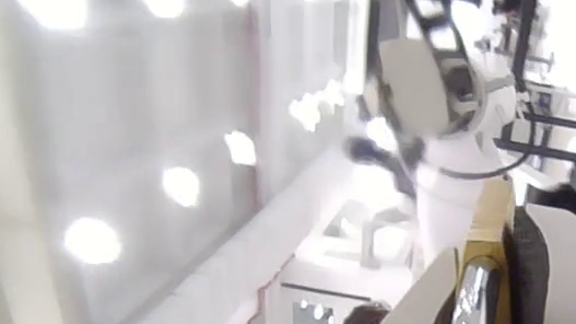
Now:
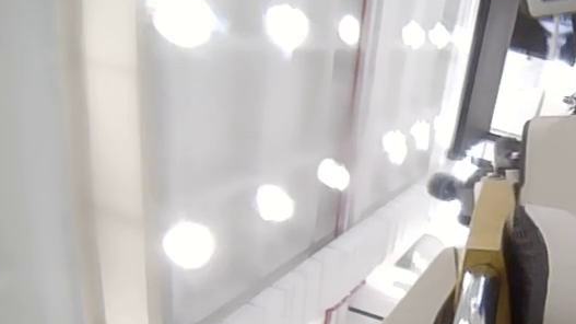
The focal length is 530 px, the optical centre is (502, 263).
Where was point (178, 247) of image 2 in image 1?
[83, 245]
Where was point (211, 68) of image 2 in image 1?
[88, 46]
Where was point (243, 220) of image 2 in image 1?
[151, 207]
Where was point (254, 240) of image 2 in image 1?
[166, 226]
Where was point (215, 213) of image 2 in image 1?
[118, 204]
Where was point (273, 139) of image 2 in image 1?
[171, 118]
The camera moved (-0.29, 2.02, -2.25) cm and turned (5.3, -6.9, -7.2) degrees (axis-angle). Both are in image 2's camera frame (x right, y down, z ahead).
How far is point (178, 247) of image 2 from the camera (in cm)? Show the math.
Same point in image 1: (83, 245)
Lens distortion: too large to triangulate
Depth by eye ≈ 417.9 cm
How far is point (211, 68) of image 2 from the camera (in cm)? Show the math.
Same point in image 1: (88, 46)
Lens distortion: too large to triangulate
Depth by eye ≈ 397.0 cm
